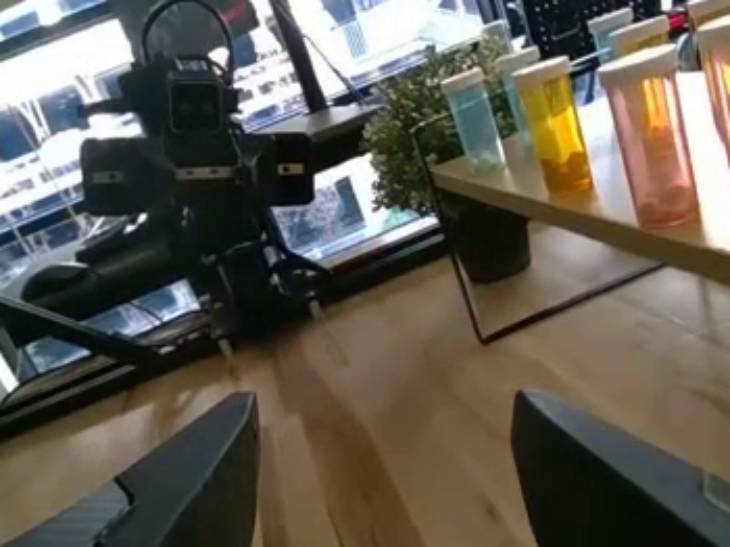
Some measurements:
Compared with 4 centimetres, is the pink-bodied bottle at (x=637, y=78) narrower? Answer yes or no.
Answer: yes
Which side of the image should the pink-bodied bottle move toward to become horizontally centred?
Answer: left
